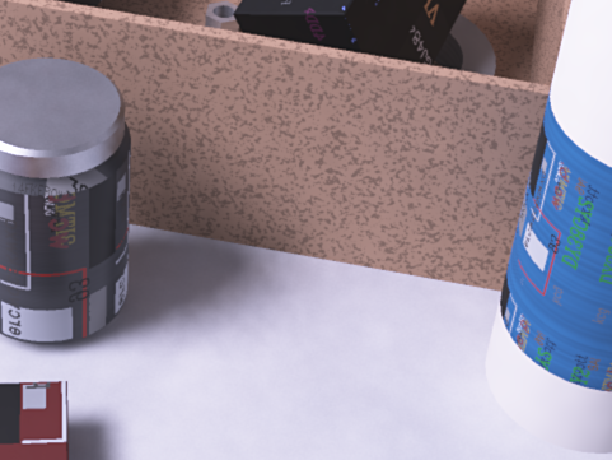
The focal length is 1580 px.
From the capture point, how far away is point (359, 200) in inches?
29.08

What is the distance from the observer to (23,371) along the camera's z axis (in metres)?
0.697

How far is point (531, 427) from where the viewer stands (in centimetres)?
69.6

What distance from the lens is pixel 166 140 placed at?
73.4 cm

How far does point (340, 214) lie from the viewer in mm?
746

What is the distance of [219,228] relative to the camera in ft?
2.510

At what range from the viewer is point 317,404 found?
699mm

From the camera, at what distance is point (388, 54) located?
76.2 centimetres
